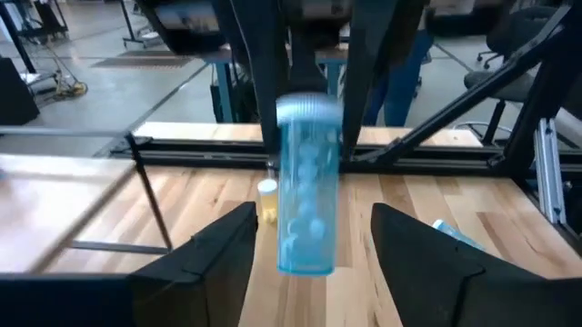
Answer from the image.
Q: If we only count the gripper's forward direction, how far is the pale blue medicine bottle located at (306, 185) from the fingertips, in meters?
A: 0.012 meters.
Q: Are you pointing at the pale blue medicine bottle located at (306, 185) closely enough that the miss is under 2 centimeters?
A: Yes.
